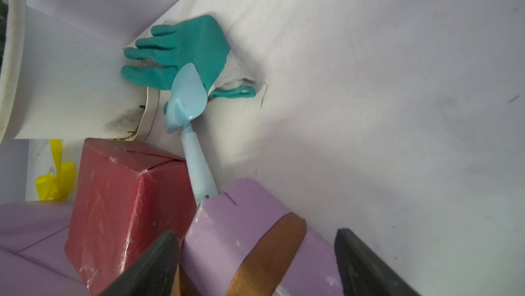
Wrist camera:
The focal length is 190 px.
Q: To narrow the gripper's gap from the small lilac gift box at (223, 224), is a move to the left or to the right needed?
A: Left
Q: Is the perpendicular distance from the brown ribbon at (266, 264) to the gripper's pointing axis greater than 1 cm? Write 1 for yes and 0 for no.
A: 1
